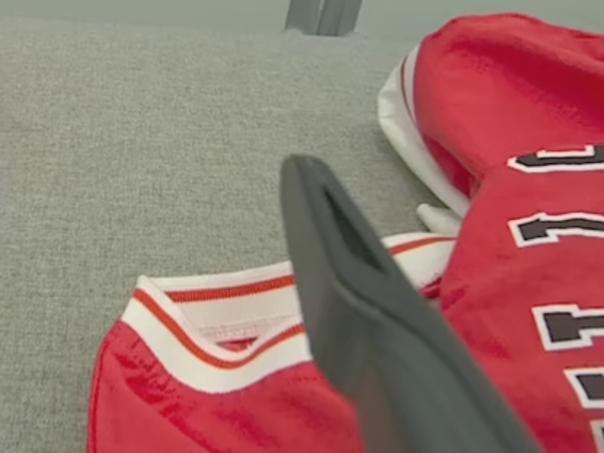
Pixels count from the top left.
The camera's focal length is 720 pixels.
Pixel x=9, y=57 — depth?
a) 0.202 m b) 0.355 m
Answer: b
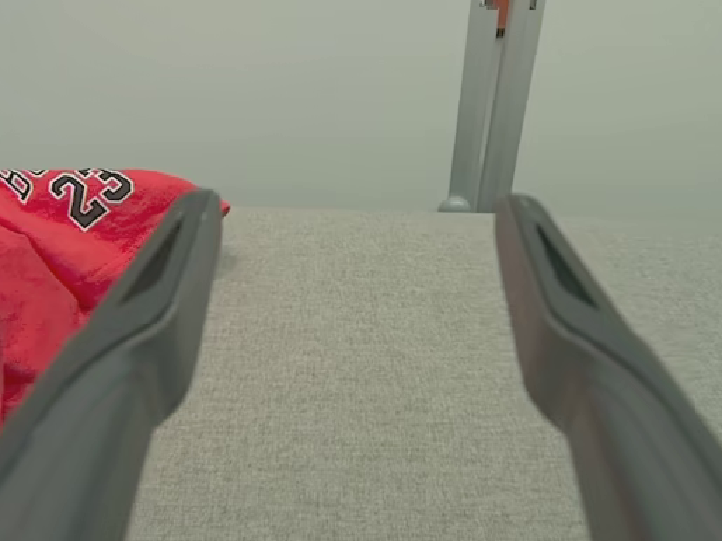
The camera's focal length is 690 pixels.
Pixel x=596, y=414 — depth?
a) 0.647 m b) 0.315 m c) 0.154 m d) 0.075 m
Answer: d
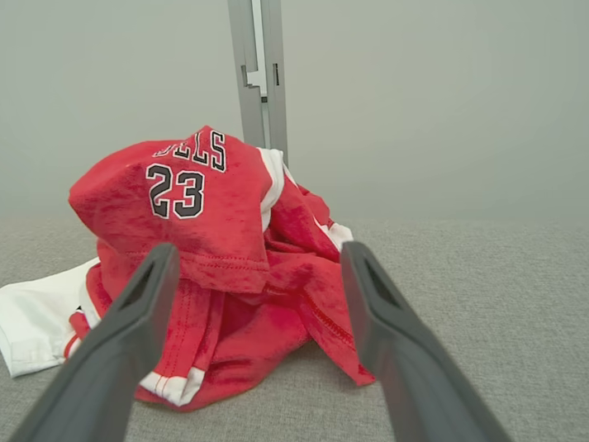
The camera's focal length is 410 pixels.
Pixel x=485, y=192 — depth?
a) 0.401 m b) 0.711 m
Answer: b
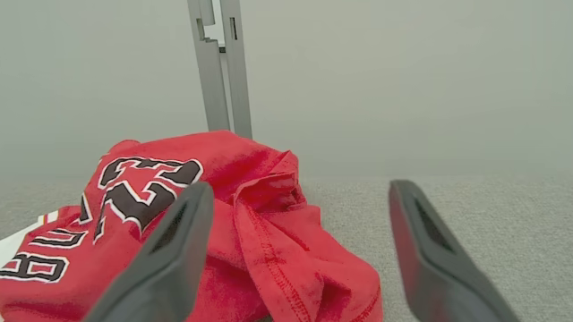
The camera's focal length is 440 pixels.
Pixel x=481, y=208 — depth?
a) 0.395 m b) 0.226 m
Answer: a
